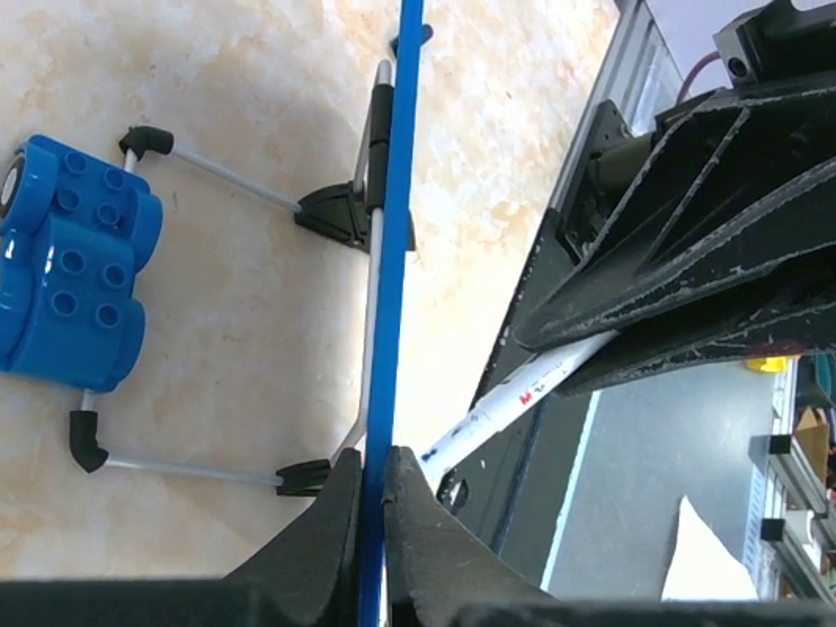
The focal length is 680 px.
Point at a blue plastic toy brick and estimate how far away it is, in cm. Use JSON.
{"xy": [58, 312], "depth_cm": 23.7}
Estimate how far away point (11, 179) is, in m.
0.256
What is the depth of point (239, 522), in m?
0.324
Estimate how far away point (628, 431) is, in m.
0.605
